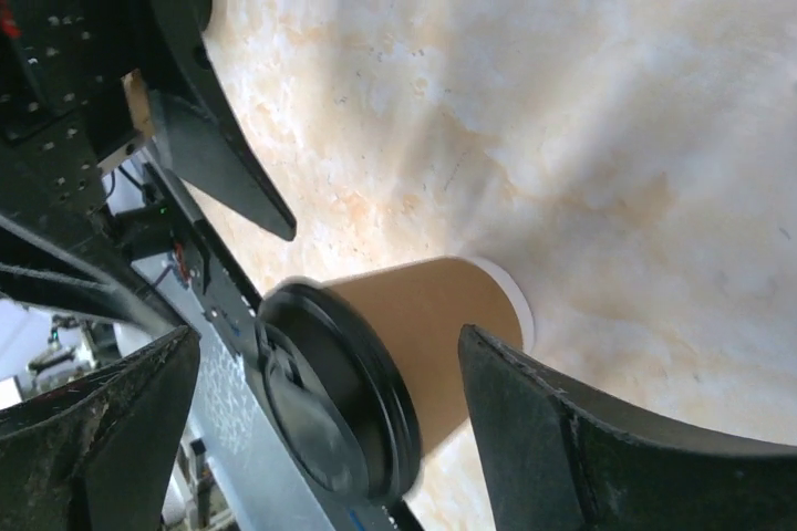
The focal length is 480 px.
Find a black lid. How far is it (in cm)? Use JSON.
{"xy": [332, 395], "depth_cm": 14.5}
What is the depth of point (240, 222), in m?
0.44
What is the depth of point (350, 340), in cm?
14.9
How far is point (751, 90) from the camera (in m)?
0.12
